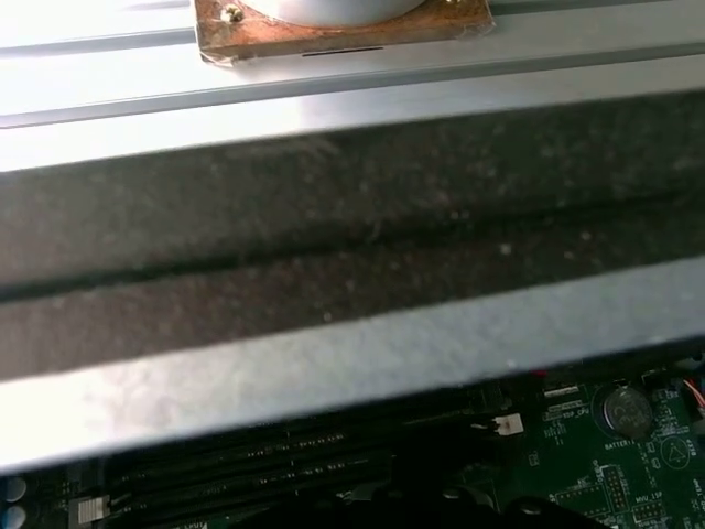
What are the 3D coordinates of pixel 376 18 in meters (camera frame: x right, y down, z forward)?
(0.012, -0.132, 0.228)

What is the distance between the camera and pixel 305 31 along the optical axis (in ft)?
0.746

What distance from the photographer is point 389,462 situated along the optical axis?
0.164 meters

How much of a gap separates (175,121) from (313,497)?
182mm

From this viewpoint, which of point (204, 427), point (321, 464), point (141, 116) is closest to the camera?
point (204, 427)

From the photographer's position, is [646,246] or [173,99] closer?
[646,246]

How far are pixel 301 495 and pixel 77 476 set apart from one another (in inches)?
3.16

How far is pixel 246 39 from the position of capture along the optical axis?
223 mm

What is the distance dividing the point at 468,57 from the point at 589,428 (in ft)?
0.637

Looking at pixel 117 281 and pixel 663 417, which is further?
pixel 663 417

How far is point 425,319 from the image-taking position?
0.029 meters

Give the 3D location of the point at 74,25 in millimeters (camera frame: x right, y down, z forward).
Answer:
(-145, -126, 226)

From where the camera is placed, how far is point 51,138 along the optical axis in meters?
0.209

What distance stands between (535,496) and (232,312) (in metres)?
0.180

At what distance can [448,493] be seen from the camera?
160 millimetres

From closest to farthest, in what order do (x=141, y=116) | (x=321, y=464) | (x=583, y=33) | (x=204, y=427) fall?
1. (x=204, y=427)
2. (x=321, y=464)
3. (x=141, y=116)
4. (x=583, y=33)

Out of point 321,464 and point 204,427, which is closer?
point 204,427

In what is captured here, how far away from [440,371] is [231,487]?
15.6 cm

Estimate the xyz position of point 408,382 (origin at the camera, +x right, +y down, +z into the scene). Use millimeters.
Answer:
(4, 7, 28)

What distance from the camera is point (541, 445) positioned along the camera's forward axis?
0.172 m

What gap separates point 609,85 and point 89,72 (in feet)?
0.916

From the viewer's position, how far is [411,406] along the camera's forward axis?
0.169m

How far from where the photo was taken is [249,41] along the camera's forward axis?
0.732ft
